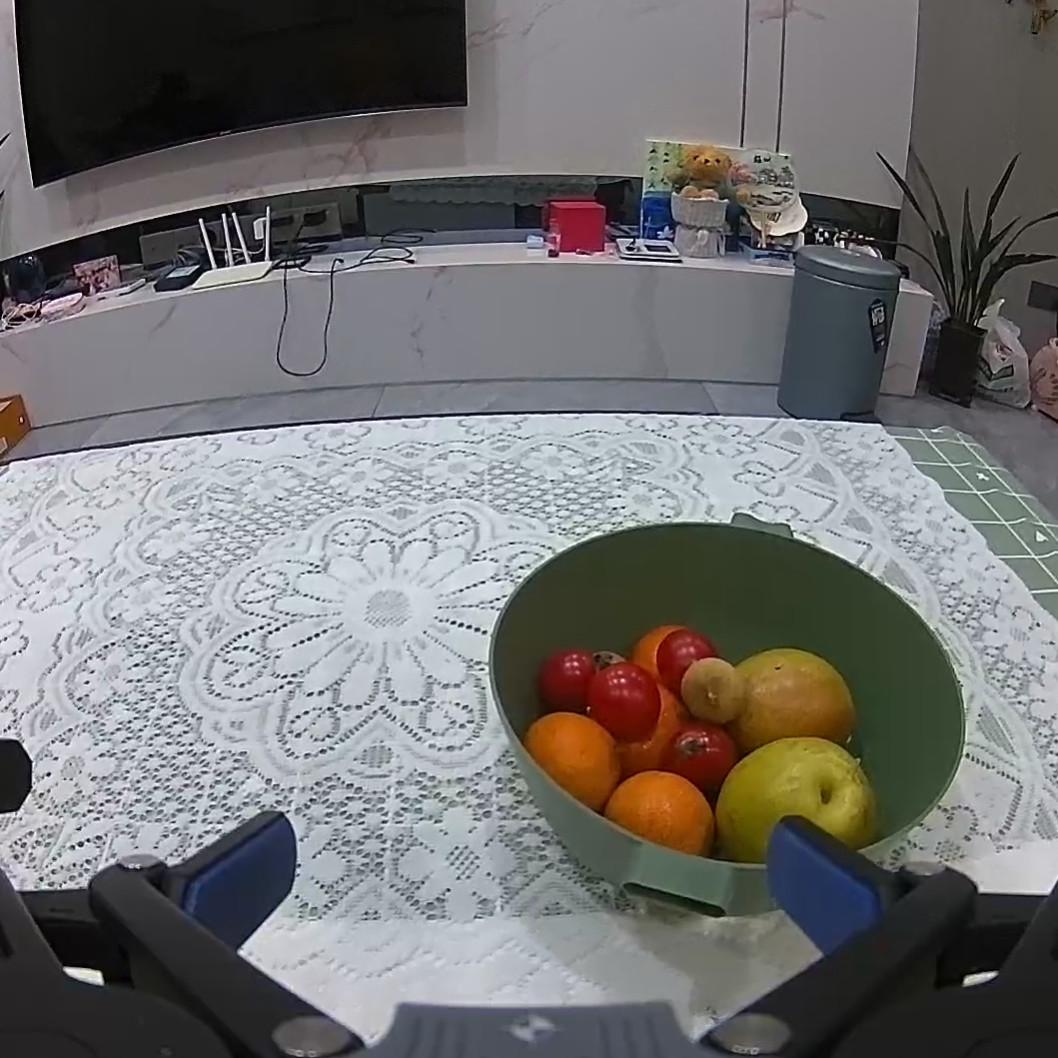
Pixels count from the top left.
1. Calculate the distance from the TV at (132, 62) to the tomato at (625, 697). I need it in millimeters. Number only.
2059
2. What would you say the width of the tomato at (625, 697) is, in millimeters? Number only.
30
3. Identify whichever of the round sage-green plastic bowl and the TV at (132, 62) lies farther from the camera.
TV
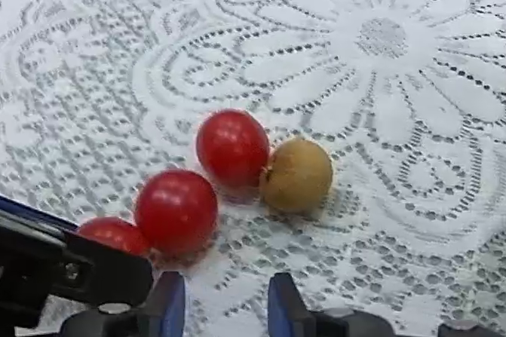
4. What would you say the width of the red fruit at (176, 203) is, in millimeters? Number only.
29
